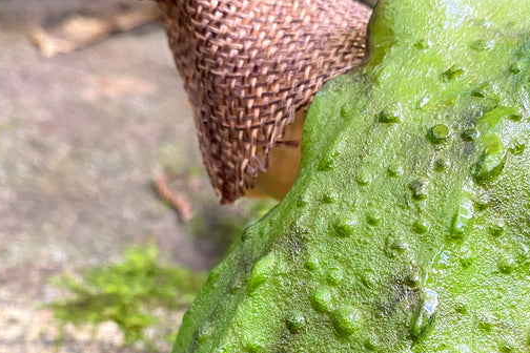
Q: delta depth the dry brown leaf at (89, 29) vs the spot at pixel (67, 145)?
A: Around 7.5 cm deeper.
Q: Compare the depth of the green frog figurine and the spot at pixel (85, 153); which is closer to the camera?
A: Should be the green frog figurine.
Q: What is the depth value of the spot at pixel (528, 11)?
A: I'd say 20.6 cm.
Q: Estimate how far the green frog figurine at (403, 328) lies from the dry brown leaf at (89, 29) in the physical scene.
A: I get 27.0 cm.
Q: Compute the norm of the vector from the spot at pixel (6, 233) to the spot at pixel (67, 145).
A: Estimated: 5.2 cm.
